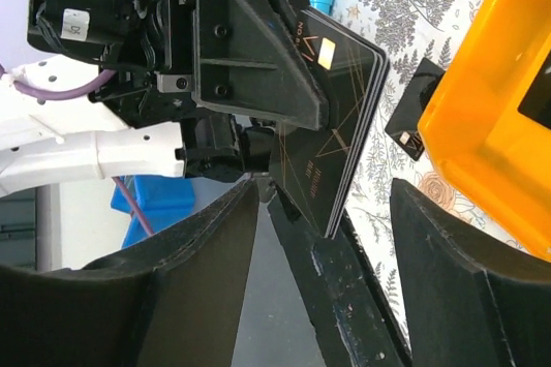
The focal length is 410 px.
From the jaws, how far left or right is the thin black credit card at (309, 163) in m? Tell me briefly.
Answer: About 0.006m left, I think.
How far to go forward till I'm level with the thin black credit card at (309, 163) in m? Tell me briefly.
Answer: About 0.025m along the axis.
